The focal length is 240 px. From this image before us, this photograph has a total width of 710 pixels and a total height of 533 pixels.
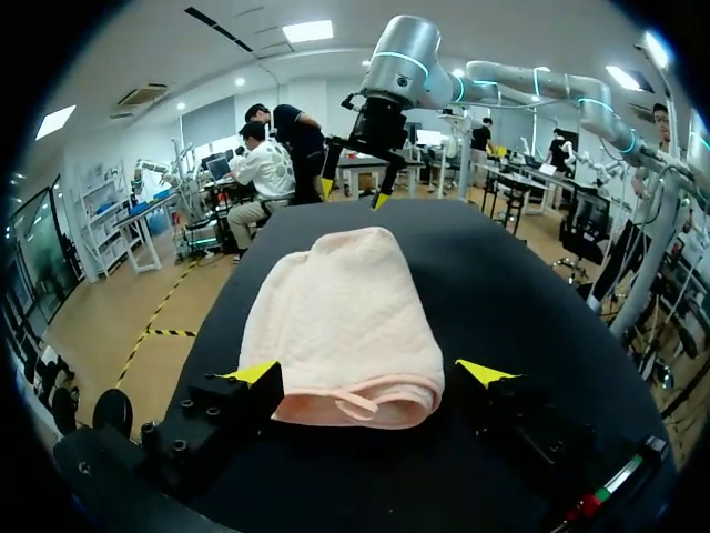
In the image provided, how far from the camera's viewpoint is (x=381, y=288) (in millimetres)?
330

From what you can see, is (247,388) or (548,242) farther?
(548,242)

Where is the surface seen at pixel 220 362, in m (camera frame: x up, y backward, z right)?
(-0.109, -0.241, -0.182)

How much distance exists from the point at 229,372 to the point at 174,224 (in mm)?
4057

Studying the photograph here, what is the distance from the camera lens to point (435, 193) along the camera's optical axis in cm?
341.2

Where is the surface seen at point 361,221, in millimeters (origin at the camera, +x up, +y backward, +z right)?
(141, -607, -10)

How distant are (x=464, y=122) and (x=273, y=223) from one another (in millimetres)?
2133

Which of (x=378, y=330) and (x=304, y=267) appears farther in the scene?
(x=304, y=267)

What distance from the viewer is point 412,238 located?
516mm

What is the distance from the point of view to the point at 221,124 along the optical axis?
3009mm

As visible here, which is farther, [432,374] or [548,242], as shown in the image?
[548,242]

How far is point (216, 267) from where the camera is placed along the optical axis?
1.828 meters

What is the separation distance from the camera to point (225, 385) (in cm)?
6.9

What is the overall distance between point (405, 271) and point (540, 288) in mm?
271

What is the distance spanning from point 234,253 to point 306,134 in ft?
4.233

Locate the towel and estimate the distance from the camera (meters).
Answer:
(345, 322), 0.281 meters

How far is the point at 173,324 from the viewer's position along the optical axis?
4.024ft

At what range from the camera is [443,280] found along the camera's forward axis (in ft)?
1.250
